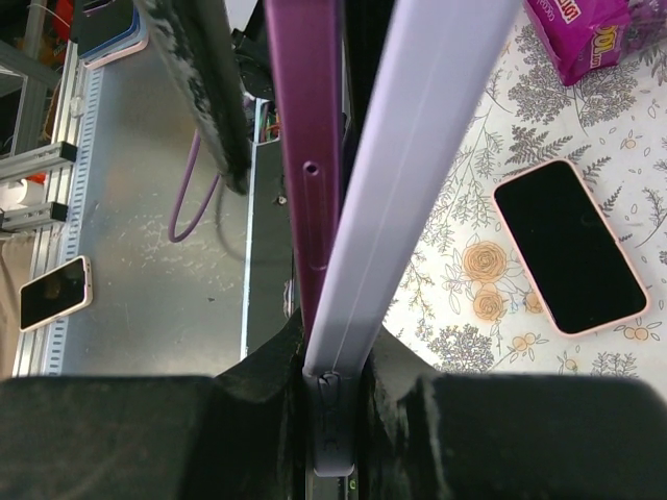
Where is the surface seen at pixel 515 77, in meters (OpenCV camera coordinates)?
(0.178, -0.178, 0.406)

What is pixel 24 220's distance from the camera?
0.69 metres

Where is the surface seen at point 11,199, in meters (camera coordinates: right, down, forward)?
(-0.598, -0.101, 0.740)

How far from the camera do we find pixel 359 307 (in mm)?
67

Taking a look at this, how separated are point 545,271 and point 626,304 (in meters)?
0.06

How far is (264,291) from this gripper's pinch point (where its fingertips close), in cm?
34.2

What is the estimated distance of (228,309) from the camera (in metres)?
0.50

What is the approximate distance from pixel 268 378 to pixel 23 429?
0.152 ft

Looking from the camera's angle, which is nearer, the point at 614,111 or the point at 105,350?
the point at 614,111

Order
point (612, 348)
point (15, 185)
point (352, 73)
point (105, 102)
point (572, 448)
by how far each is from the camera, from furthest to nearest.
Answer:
point (15, 185) → point (105, 102) → point (612, 348) → point (352, 73) → point (572, 448)

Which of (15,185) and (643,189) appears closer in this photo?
(643,189)

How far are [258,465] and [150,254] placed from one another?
579 mm

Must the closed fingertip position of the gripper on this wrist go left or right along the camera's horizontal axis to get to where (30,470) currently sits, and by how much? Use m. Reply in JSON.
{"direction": "left", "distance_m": 0.021}

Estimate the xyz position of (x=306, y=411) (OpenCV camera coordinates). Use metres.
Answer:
(-0.006, 0.033, 0.085)

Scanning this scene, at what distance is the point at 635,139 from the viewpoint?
0.35 m

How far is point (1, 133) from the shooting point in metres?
1.97

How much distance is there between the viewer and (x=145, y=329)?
55.1cm

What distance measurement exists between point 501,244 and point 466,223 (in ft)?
0.13

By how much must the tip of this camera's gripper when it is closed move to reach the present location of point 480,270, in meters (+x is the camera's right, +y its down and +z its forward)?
(0.138, -0.004, 0.238)

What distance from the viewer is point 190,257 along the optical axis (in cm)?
54.1

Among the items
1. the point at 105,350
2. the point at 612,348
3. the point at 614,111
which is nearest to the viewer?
the point at 612,348

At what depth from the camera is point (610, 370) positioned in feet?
1.08

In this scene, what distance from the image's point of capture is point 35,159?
710 millimetres

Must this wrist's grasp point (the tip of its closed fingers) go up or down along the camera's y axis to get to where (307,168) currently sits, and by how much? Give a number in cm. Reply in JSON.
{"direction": "up", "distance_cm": 3.2}

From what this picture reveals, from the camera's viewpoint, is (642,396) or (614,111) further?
(614,111)

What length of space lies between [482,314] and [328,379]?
329 mm

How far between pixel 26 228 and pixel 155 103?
1.068 ft
